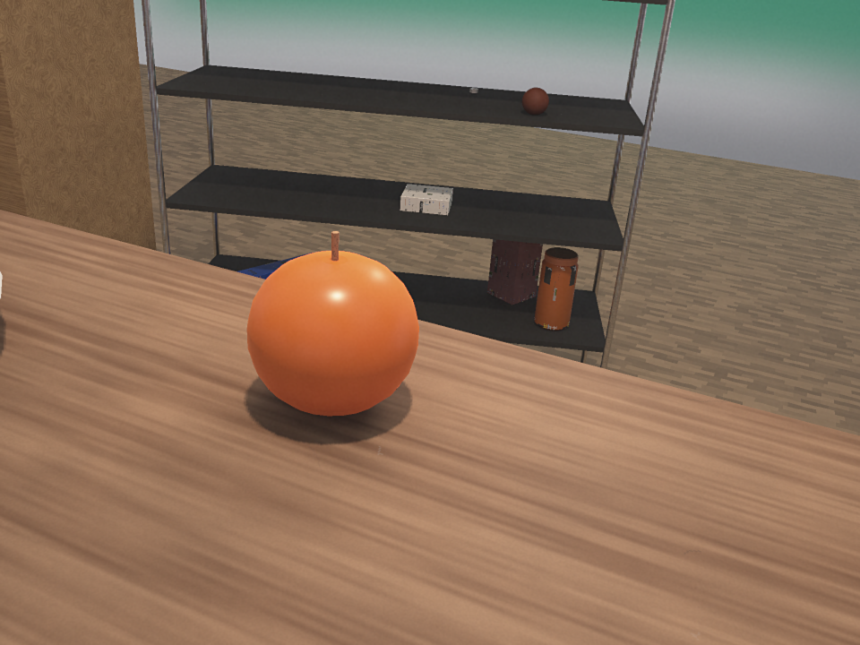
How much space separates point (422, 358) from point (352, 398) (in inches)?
2.77

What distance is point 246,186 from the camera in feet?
4.855

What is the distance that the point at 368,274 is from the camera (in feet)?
0.906

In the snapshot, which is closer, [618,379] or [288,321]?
[288,321]

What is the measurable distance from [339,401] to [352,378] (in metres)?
0.011

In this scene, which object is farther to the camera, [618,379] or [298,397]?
[618,379]

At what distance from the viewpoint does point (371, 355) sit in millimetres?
267

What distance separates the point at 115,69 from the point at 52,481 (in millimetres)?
1770

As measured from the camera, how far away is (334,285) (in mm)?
268

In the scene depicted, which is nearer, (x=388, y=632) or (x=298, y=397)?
(x=388, y=632)

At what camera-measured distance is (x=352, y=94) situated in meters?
1.346

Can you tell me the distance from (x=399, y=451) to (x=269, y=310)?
0.215ft

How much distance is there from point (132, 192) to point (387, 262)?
0.984 metres

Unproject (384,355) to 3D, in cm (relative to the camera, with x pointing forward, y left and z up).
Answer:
(27.1, 1.5, -1.1)

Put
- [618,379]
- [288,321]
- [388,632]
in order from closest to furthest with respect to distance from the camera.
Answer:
1. [388,632]
2. [288,321]
3. [618,379]

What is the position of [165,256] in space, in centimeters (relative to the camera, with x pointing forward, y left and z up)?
(41.9, 13.8, 3.4)

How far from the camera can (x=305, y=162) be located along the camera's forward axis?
3767 mm

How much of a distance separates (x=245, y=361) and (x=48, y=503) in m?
0.101

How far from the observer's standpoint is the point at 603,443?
0.954 feet

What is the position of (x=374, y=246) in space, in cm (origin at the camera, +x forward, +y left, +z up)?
(285.3, 19.5, 26.8)

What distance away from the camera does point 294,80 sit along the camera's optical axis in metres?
1.428

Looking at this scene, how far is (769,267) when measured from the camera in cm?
292.5

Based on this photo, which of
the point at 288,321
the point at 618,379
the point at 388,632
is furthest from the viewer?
the point at 618,379
